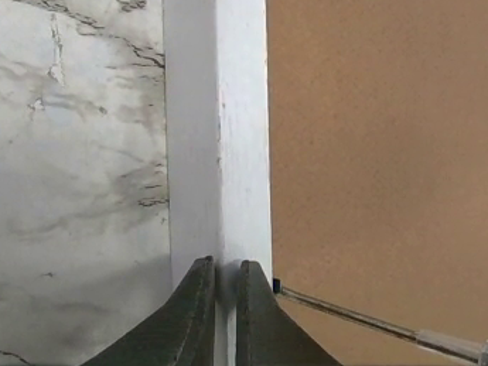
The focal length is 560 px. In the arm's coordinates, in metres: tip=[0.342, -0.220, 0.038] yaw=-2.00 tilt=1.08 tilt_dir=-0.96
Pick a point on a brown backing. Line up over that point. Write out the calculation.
Brown backing: pixel (437, 9)
Going straight down, the gripper lands at: (227, 272)
Offset right in the image ≈ 0.113 m
Offset up in the image ≈ 0.098 m
Image right, in the arm's axes = (cos(yaw), sin(yaw)) = (cos(-2.00), sin(-2.00)) = (-0.416, -0.909)
Image up, in the arm's axes = (-sin(yaw), cos(yaw)) = (0.909, -0.416)
Move = offset right * image right + offset up * image up = 0.113 * (-0.416, -0.909) + 0.098 * (0.909, -0.416) = (0.042, -0.143) m
New position = tip + move = (0.342, -0.220) + (0.042, -0.143) = (0.384, -0.363) m
Length of the move = sqrt(0.042^2 + (-0.143)^2) = 0.149 m
Lined up already (within 0.02 m)? 0.149 >= 0.02, so no
